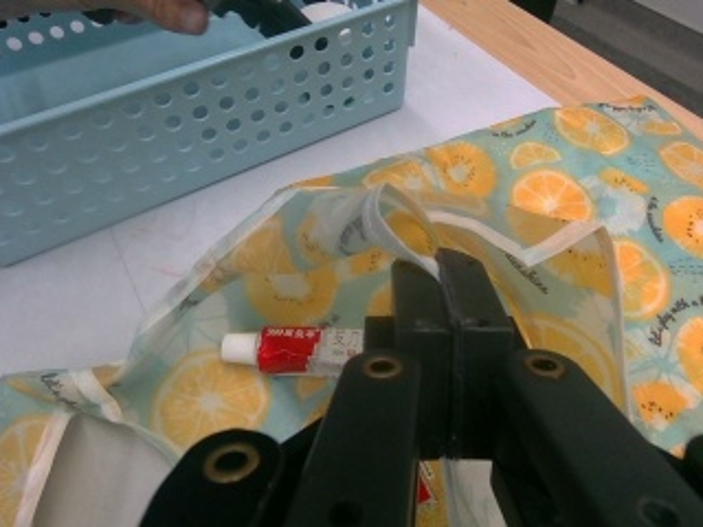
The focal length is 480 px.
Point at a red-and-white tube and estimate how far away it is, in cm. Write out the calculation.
Pixel: (291, 350)
Edges: (292, 328), (292, 374)
Span in pixels = 374 - 328 = 46 px
True span ≈ 2.1 cm
Depth = focal length * true span / span in pixels = 480 * 2.1 / 46 = 21.9 cm
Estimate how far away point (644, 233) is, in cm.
26.3
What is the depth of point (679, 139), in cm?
31.1
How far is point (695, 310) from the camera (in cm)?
23.6
